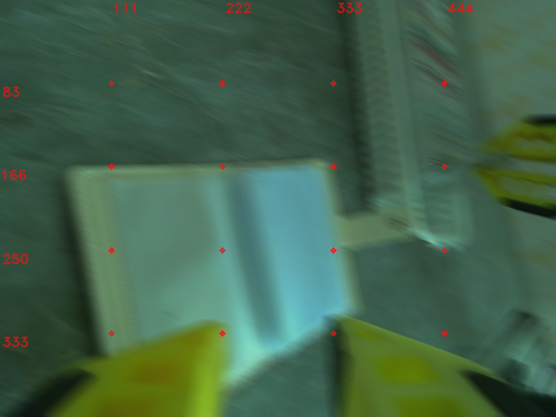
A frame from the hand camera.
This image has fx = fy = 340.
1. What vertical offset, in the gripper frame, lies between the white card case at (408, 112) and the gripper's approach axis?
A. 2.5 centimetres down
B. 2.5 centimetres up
B
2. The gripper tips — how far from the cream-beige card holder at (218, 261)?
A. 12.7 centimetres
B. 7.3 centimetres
B
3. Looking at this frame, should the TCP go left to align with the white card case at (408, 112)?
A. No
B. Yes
A
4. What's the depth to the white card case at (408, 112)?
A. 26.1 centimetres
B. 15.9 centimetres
A
